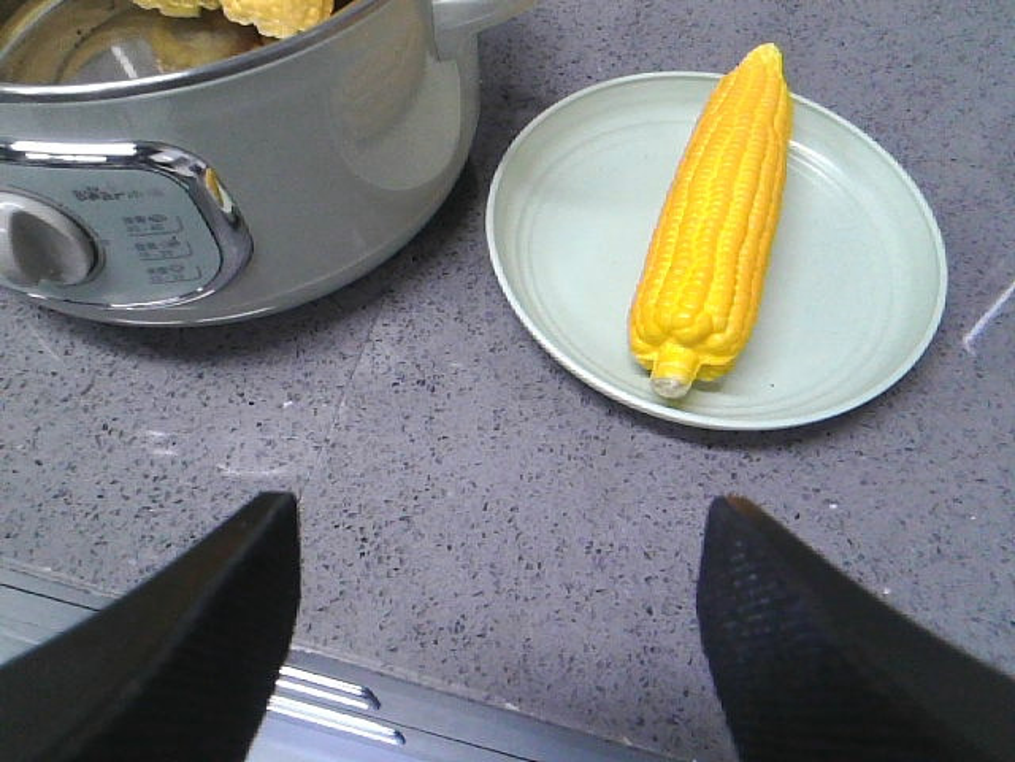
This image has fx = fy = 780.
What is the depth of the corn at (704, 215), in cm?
31.1
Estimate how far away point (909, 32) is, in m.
0.471
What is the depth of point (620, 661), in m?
0.278
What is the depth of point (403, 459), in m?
0.315
